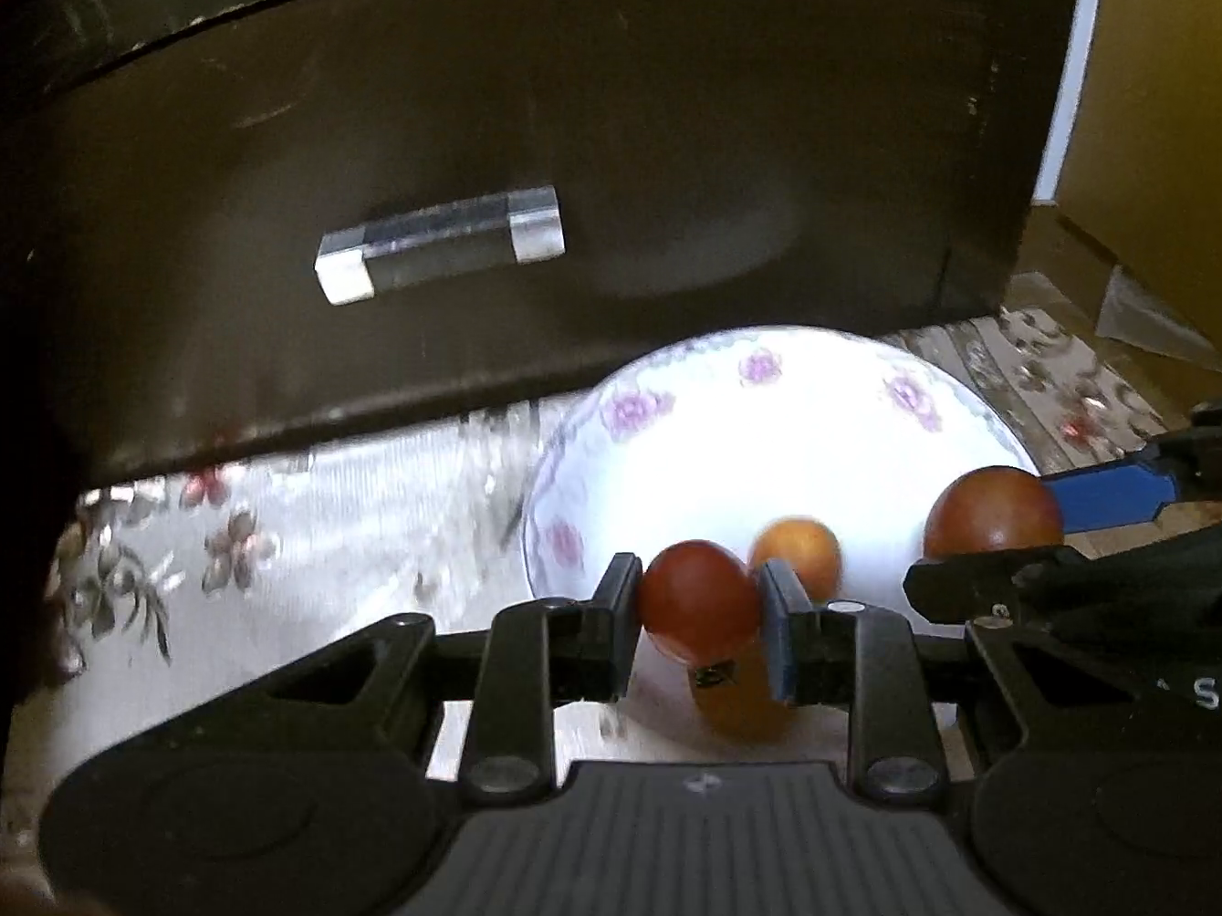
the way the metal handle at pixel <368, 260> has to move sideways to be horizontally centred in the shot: right.
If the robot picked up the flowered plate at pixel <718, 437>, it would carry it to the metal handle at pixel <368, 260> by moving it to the left in the frame.
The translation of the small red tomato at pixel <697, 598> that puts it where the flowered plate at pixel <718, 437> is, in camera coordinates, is 0.8 centimetres to the right, 2.8 centimetres up and 13.4 centimetres forward.
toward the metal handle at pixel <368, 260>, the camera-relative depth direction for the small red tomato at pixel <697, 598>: farther
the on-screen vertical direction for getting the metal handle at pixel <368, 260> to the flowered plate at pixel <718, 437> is down
